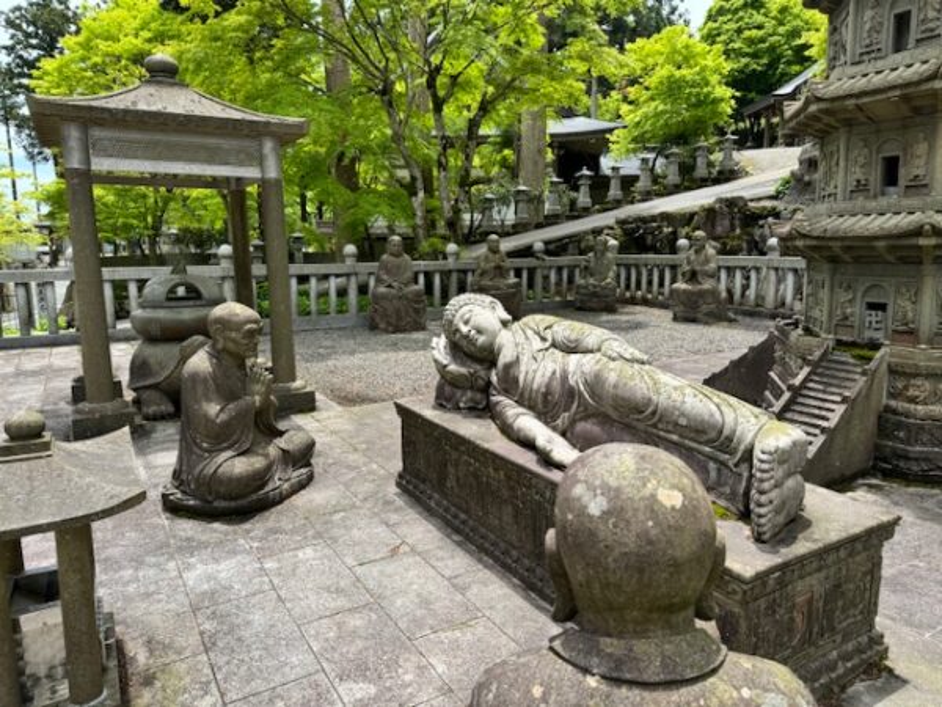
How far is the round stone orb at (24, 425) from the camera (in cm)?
289.3
